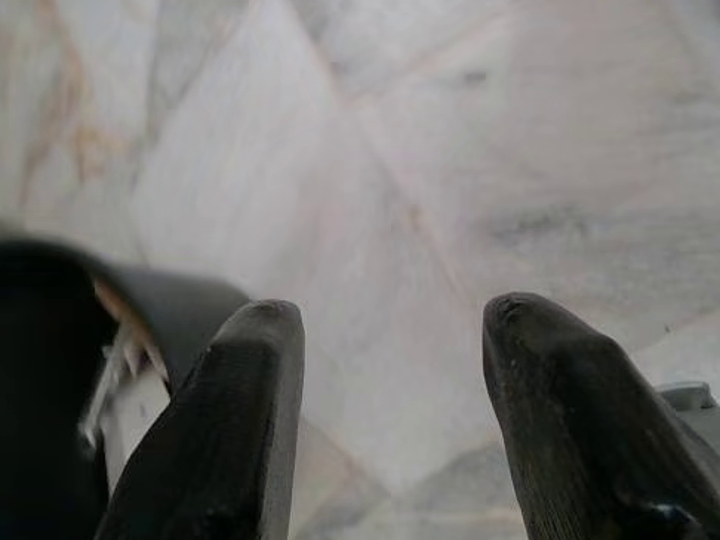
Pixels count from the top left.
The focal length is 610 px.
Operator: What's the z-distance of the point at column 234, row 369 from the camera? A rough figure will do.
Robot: ~0.07 m
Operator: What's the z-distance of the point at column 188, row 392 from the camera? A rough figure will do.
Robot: ~0.07 m
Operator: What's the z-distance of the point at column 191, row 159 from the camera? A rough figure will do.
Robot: ~0.73 m
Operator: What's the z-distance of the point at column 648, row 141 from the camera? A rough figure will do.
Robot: ~0.61 m
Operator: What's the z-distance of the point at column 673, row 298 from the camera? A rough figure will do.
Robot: ~0.60 m
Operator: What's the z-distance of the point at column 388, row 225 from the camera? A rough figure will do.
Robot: ~0.67 m
